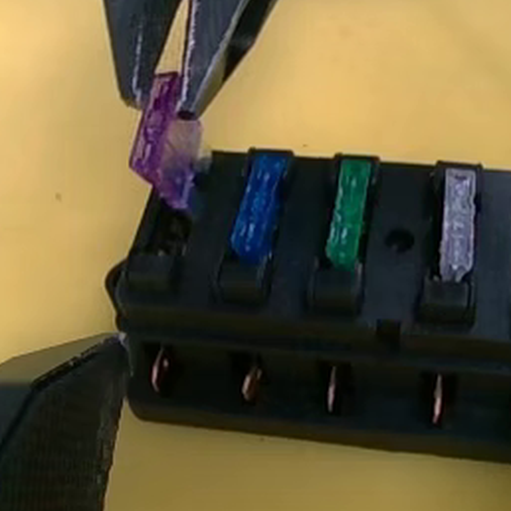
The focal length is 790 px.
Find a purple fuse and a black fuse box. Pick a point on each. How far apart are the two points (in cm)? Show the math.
Purple fuse: pixel (167, 141), depth ≈ 12.0 cm
Black fuse box: pixel (391, 353), depth ≈ 12.3 cm
Offset across the image ≈ 4.7 cm
Depth offset = 12.3 − 12.0 = 0.3 cm
Total distance = √(offset across the image² + depth offset²) = √(4.7² + 0.3²) = 4.7 cm
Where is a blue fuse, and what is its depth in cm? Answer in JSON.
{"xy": [260, 204], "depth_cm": 12.8}
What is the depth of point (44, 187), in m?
0.175
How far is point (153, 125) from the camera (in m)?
0.118
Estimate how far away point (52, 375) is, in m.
0.080
